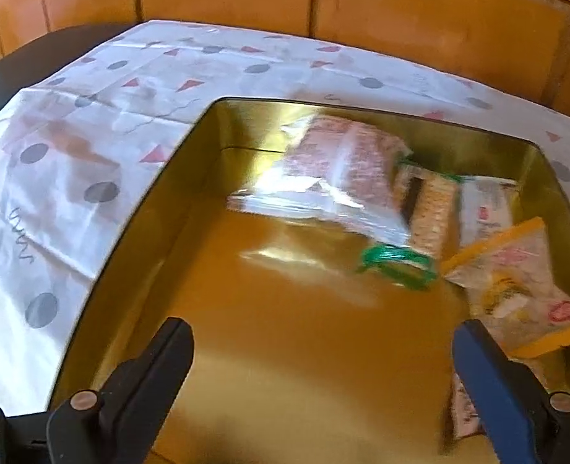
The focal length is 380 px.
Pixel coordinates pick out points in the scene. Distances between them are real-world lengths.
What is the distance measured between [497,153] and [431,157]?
0.058 metres

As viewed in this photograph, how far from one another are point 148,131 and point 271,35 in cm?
29.3

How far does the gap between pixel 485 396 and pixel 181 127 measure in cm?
34.7

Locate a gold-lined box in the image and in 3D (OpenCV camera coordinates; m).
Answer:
(127, 256), at (-0.090, 0.014, 0.204)

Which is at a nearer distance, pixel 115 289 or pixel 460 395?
pixel 460 395

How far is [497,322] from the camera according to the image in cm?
18.4

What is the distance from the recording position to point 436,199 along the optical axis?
25.9 cm

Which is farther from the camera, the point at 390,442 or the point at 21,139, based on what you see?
the point at 21,139

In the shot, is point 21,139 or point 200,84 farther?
point 200,84

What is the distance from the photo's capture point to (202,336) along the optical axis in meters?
0.214

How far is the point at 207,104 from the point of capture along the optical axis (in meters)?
0.384

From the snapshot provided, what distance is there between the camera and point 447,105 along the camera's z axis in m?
0.391

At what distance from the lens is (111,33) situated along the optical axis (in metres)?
0.593

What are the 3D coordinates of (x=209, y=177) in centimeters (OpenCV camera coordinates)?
(-6.2, -4.4, 30.3)

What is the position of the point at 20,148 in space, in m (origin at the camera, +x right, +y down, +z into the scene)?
(-0.270, -0.079, 0.310)

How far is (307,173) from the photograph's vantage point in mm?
220

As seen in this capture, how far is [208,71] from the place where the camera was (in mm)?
439

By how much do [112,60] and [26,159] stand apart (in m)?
0.265
